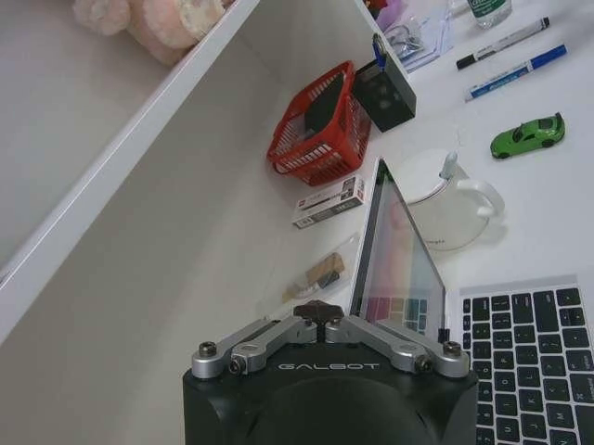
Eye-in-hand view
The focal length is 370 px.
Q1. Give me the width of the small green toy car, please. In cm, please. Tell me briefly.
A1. About 3.5 cm, judging by the image.

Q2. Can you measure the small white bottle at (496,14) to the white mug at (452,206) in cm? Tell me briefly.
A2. Close to 49.5 cm.

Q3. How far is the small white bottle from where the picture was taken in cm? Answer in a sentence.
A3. I'd say 66.6 cm.

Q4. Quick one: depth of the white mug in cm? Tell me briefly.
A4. Roughly 40.0 cm.

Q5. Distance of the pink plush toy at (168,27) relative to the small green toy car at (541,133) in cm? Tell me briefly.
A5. Around 47.0 cm, point to point.

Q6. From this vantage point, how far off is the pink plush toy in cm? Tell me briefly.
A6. Close to 44.6 cm.

